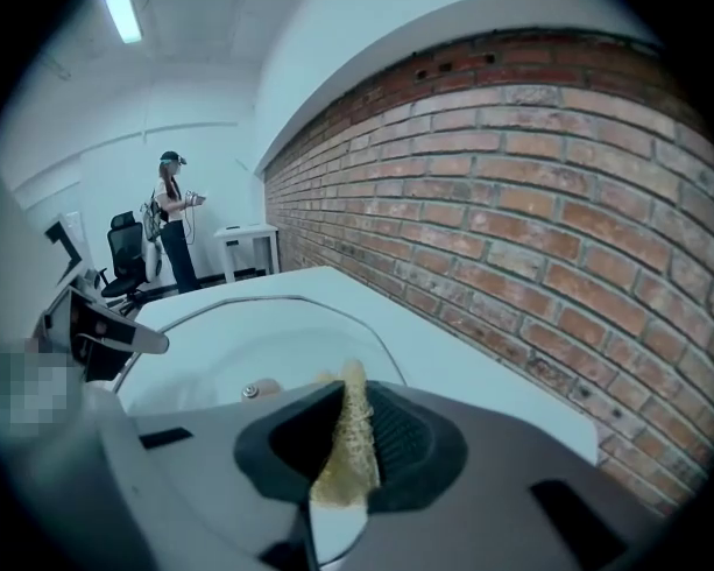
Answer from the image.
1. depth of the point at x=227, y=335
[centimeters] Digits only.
26.6
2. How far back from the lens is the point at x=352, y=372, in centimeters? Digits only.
11.3
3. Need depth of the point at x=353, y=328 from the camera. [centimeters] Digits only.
31.8
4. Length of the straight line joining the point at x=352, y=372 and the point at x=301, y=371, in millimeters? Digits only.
142
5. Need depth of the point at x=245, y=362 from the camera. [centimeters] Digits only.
21.9
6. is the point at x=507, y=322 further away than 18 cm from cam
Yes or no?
Yes
